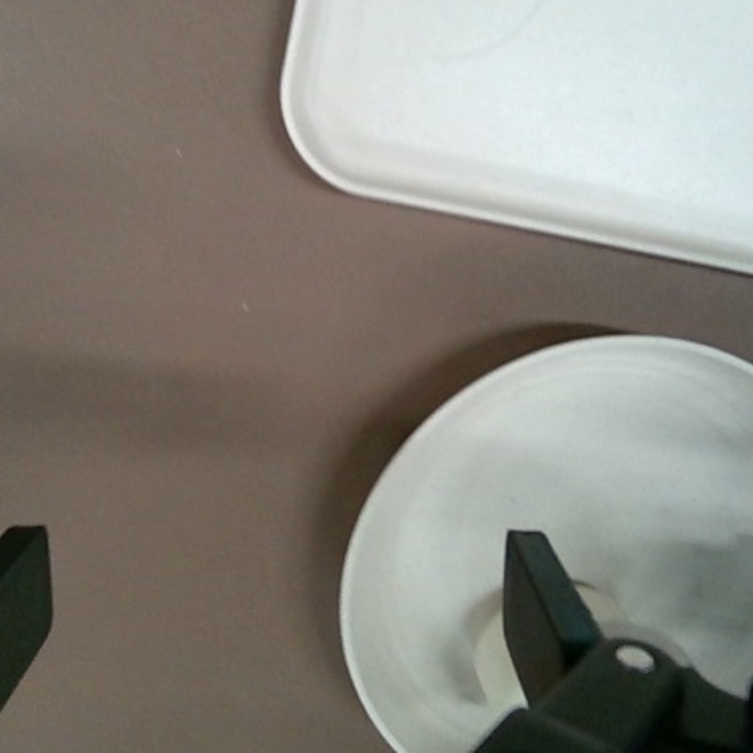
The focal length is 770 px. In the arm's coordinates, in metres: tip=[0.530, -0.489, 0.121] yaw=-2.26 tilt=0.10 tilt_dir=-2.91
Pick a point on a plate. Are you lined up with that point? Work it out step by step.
Plate: at (620, 467)
Going straight down, the gripper lands at: (270, 401)
Gap right in the image ≈ 0.133 m
Gap up in the image ≈ -0.031 m
Image right, in the arm's axes = (cos(yaw), sin(yaw)) = (cos(-2.26), sin(-2.26)) = (-0.636, -0.772)
Image up, in the arm's axes = (-sin(yaw), cos(yaw)) = (0.772, -0.636)
Move = gap right × image right + gap up × image up = 0.133 × (-0.636, -0.772) + (-0.031) × (0.772, -0.636) = (-0.109, -0.083) m
New position = tip + move = (0.530, -0.489) + (-0.109, -0.083) = (0.421, -0.572) m
Length of the move = √((-0.109)² + (-0.083)²) = 0.137 m
Lined up (within 0.02 m)? 0.137 ≥ 0.02, so no
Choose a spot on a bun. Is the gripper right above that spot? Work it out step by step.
Bun: at (485, 650)
Going straight down, the gripper lands at: (270, 401)
Gap right in the image ≈ 0.081 m
Gap up in the image ≈ -0.105 m
Image right, in the arm's axes = (cos(yaw), sin(yaw)) = (cos(-2.26), sin(-2.26)) = (-0.636, -0.772)
Image up, in the arm's axes = (-sin(yaw), cos(yaw)) = (0.772, -0.636)
Move = gap right × image right + gap up × image up = 0.081 × (-0.636, -0.772) + (-0.105) × (0.772, -0.636) = (-0.133, 0.004) m
New position = tip + move = (0.530, -0.489) + (-0.133, 0.004) = (0.397, -0.485) m
Length of the move = √((-0.133)² + 0.004²) = 0.133 m
Lined up (within 0.02 m)? 0.133 ≥ 0.02, so no
